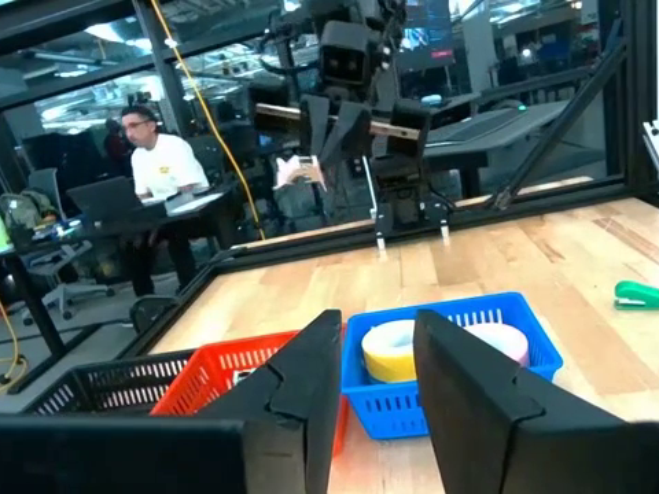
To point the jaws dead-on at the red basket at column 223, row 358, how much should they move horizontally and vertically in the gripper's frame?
4.7 in to the left and 7.4 in down.
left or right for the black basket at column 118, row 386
Left.
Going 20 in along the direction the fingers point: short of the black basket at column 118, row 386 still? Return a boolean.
False
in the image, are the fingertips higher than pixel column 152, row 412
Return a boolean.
True.
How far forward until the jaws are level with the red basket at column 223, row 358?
10.7 in.
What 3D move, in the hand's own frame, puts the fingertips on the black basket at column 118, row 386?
9.2 in to the left, 9.0 in down and 11.1 in forward.
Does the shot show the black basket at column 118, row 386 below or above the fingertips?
Below.
